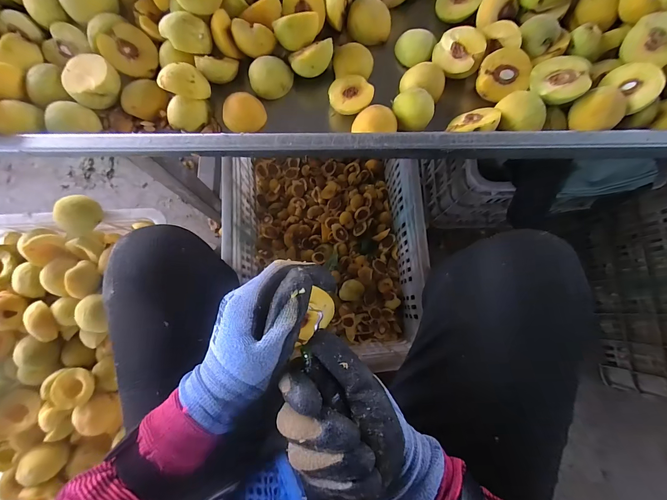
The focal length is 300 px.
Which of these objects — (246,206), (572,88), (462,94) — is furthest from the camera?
(246,206)

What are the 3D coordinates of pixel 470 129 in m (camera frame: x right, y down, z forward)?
(0.166, -0.145, 0.362)

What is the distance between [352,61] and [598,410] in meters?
0.91

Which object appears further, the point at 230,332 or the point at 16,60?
the point at 16,60

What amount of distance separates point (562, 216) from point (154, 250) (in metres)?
0.70

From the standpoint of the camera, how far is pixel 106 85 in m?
0.38

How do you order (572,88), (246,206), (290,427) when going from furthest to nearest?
(246,206) > (572,88) > (290,427)

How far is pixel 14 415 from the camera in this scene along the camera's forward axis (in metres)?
0.51

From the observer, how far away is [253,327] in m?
0.22

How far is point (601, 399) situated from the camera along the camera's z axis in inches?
27.86

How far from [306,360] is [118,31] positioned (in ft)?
1.53

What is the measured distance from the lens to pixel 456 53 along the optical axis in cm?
40.1

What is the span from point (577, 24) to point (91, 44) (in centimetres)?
64.3

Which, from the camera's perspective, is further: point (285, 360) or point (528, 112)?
point (528, 112)

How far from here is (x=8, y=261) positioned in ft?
1.69

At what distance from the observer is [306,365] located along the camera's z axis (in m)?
0.23

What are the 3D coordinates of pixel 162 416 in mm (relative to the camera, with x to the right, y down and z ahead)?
(-127, 123, 222)

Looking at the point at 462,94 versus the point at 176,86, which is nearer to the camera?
the point at 176,86

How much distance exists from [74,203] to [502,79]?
2.134 feet

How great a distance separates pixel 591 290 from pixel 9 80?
1.14m

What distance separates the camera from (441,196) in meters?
0.69

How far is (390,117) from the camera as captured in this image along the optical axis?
14.90 inches

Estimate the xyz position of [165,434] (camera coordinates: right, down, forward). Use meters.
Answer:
(-0.119, 0.131, 0.212)
